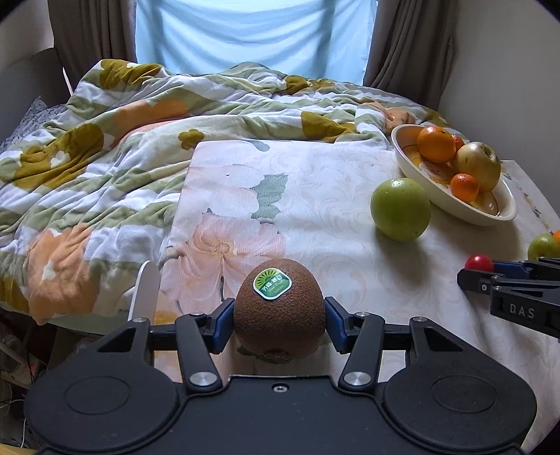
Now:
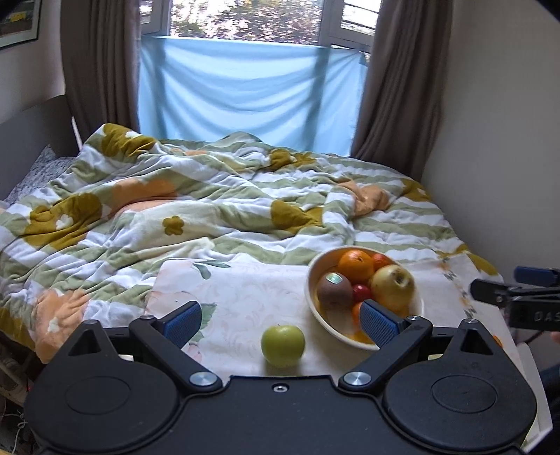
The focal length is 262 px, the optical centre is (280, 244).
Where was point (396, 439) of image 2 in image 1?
on the gripper
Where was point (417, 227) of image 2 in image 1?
hidden
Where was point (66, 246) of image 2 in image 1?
[63, 183]
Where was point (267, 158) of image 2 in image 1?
[282, 81]
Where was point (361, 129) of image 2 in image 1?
[373, 60]
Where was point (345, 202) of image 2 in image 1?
[376, 116]
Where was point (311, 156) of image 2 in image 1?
[328, 81]
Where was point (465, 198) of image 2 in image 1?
[487, 128]
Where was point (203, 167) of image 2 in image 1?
[218, 86]
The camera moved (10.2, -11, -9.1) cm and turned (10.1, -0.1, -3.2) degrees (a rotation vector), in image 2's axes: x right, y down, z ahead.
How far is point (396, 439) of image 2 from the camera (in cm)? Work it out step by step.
Same point in image 1: it moves with the camera, so can't triangulate
Depth by eye ≈ 3.9 cm
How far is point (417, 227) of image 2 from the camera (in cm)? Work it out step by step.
Same point in image 1: hidden, so can't triangulate
Depth by eye ≈ 88.8 cm
